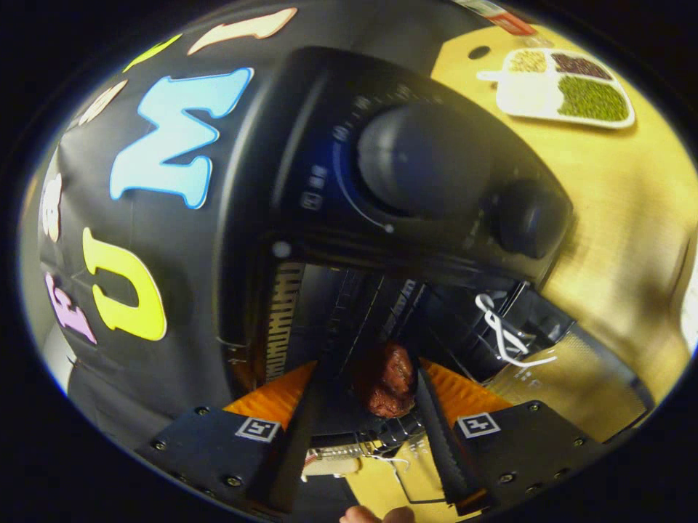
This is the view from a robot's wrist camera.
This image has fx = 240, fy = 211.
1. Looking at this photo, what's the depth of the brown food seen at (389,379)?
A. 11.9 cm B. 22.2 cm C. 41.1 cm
A
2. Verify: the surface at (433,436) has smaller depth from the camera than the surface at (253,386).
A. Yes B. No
A
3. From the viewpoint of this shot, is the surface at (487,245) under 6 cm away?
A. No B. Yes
A
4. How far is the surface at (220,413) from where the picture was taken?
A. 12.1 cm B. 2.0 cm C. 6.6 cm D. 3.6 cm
C
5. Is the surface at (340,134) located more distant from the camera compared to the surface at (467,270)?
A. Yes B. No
B
